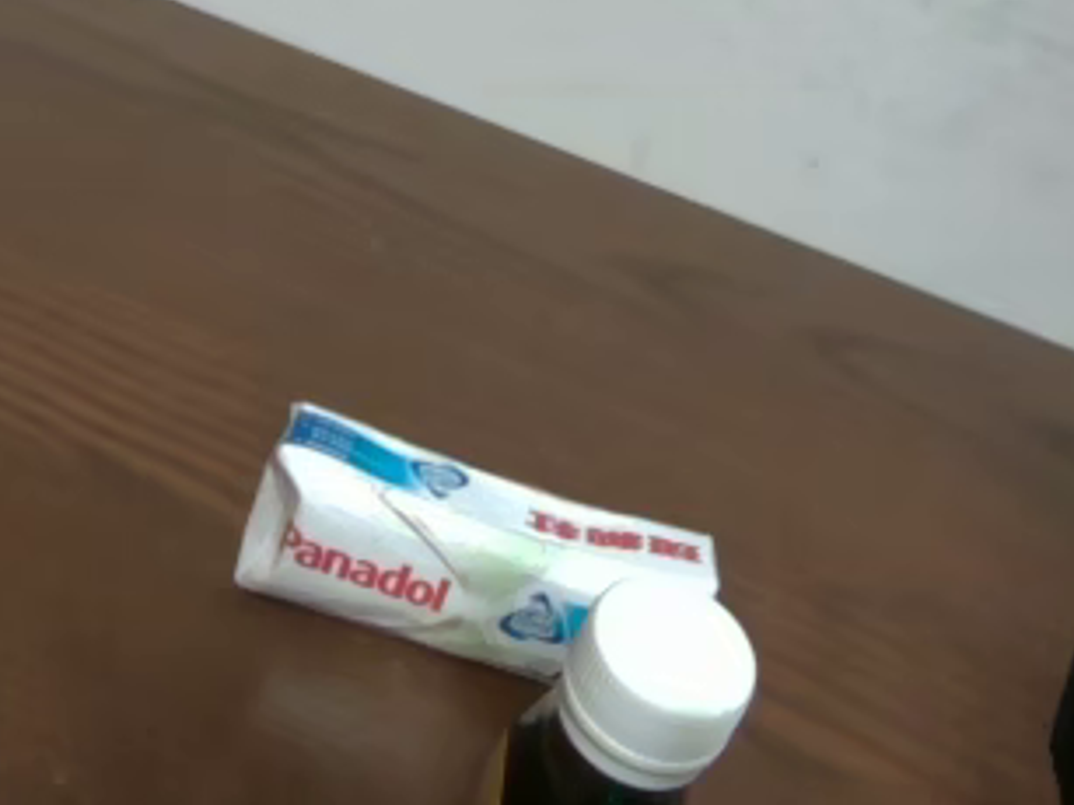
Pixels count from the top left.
The depth at the white cap is 18.3 centimeters.
The width of the white cap is 2.9 centimeters.
